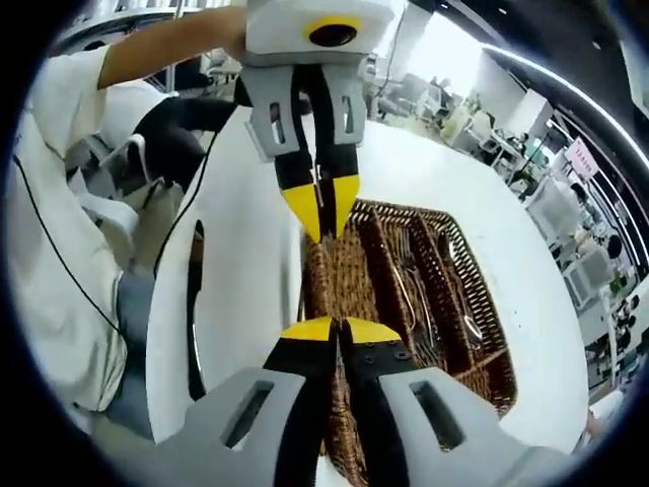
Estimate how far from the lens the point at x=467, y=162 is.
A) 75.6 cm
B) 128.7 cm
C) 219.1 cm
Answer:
A
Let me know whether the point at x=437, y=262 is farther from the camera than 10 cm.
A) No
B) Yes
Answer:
B
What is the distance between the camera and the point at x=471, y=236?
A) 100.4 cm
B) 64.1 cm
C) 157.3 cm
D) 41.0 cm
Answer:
D
